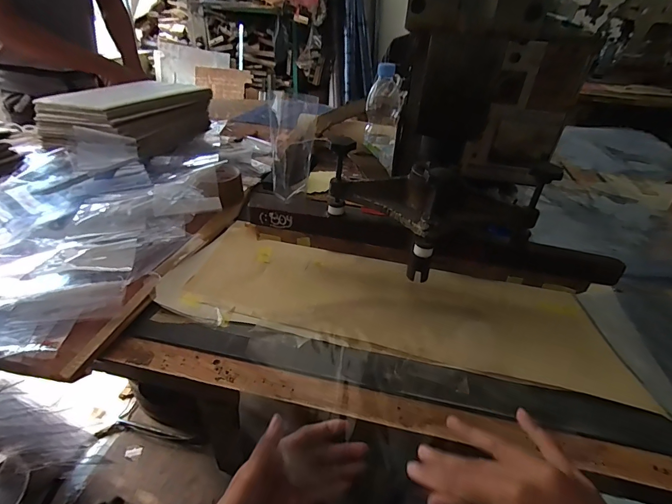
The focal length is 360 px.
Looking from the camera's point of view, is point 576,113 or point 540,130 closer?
point 540,130

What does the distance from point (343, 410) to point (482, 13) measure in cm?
38.7

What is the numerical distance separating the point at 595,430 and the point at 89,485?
4.302 ft

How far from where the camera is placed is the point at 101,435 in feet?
3.902

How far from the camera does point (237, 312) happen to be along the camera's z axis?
453 millimetres

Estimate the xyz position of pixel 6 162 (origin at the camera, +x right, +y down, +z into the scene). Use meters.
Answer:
(-0.682, -0.185, 0.761)

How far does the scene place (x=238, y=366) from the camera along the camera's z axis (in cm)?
39.3

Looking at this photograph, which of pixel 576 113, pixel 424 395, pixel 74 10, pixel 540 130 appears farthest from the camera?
pixel 576 113

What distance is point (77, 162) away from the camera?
0.708m

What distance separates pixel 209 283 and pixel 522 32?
0.445 metres

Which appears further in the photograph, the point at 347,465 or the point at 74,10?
the point at 74,10

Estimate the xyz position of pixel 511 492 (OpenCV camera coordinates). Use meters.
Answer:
(0.094, 0.130, 0.191)

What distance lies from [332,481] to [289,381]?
102mm

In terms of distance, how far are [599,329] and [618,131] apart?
1020mm

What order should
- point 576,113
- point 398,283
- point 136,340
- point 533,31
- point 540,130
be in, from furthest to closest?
point 576,113, point 540,130, point 398,283, point 136,340, point 533,31

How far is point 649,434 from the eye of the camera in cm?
34.3

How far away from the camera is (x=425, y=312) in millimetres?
463

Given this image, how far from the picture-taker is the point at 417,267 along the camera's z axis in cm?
43.9

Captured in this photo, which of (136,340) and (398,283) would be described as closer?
(136,340)

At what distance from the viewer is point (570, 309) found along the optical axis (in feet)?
1.575

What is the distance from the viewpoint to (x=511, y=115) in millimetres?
601

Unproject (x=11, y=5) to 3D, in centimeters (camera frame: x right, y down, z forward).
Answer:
(-90.1, -68.4, 102.7)

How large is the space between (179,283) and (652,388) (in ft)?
1.865
